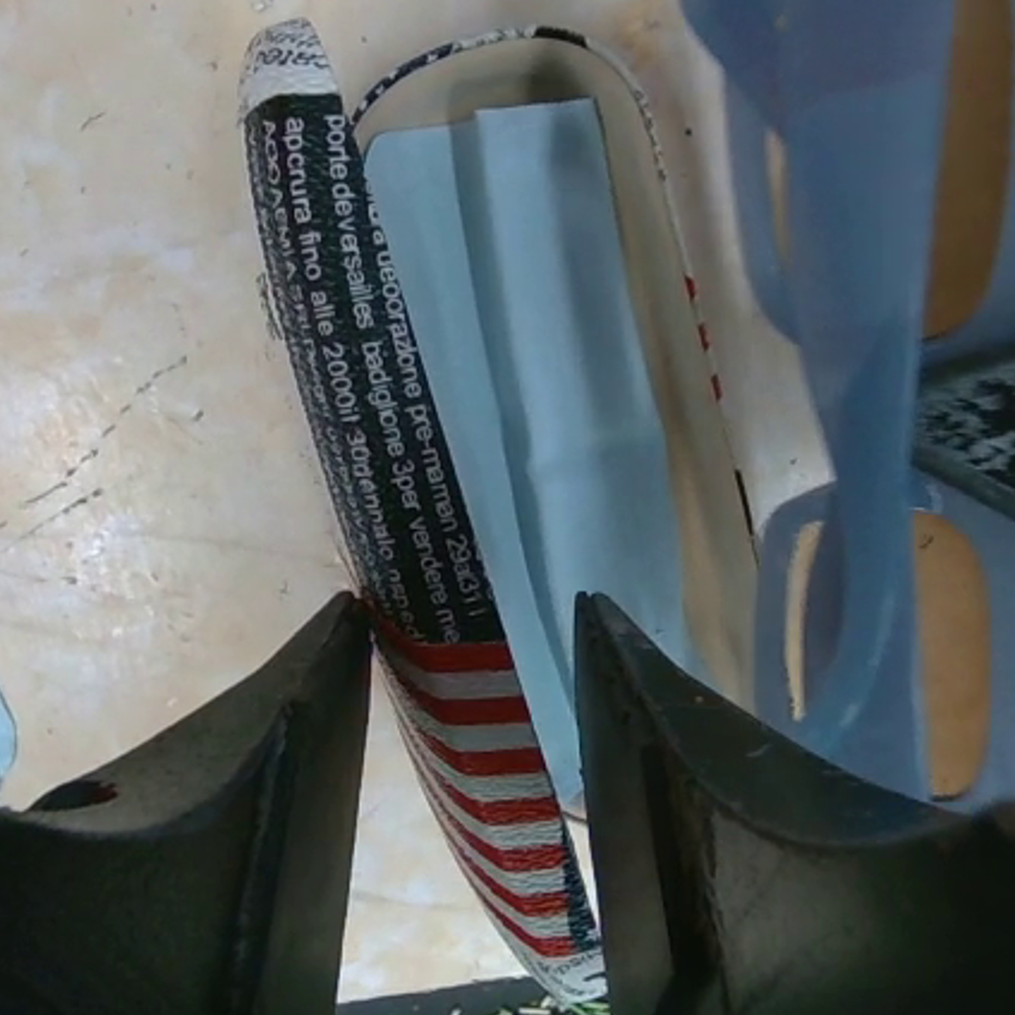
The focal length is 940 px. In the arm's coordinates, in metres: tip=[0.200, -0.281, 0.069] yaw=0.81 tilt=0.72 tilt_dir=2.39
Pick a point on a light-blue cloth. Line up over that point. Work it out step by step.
Light-blue cloth: pixel (494, 202)
Going straight down, the gripper lands at: (472, 617)
Offset right in the image ≈ 0.003 m
Offset up in the image ≈ 0.069 m
Image right, in the arm's axes = (cos(yaw), sin(yaw)) = (cos(0.81), sin(0.81)) = (0.689, 0.724)
Image up, in the arm's axes = (-sin(yaw), cos(yaw)) = (-0.724, 0.689)
Move = offset right · image right + offset up · image up = 0.003 · (0.689, 0.724) + 0.069 · (-0.724, 0.689) = (-0.048, 0.050) m
New position = tip + move = (0.200, -0.281) + (-0.048, 0.050) = (0.152, -0.231) m
Length of the move = √((-0.048)² + 0.050²) = 0.069 m
Lined up before the move (within 0.02 m)? 0.069 ≥ 0.02, so no
